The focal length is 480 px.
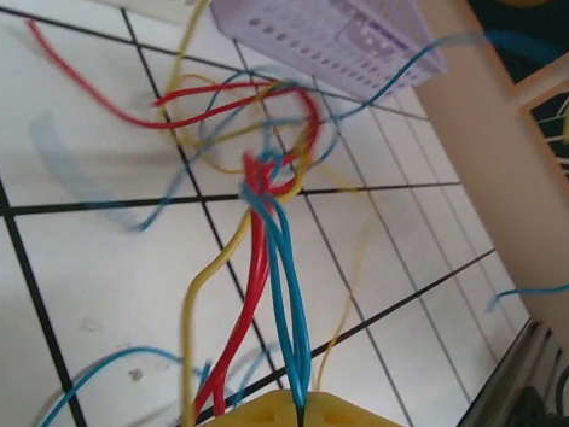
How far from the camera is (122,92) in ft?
0.825

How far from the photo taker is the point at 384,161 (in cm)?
48.1

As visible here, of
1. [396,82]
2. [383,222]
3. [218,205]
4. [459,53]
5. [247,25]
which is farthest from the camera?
[459,53]

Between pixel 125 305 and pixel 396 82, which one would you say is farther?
pixel 396 82

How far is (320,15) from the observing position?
358 mm

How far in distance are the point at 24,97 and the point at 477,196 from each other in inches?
25.09

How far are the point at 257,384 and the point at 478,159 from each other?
585mm

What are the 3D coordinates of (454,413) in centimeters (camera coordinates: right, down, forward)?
(12.9, 15.2, 35.1)

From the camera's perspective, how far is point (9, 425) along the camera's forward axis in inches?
5.67

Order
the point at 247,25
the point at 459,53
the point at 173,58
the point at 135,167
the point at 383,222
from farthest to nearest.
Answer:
1. the point at 459,53
2. the point at 383,222
3. the point at 247,25
4. the point at 173,58
5. the point at 135,167

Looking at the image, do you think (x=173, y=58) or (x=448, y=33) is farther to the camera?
(x=448, y=33)

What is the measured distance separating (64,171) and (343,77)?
0.315 meters

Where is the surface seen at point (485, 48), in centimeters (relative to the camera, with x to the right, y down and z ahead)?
(28.6, -23.4, 69.0)

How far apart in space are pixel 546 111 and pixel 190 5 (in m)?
0.543

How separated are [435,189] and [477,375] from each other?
225 mm

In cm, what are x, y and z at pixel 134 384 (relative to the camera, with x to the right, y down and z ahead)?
(-5.8, 6.6, 18.0)

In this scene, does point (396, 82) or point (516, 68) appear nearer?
point (396, 82)

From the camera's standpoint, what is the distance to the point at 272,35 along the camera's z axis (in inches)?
14.51

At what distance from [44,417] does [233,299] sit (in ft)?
0.344

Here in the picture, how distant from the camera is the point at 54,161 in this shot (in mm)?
202

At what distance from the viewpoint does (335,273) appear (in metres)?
0.320

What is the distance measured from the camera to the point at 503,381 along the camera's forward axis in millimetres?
445

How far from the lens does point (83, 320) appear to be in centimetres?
17.8
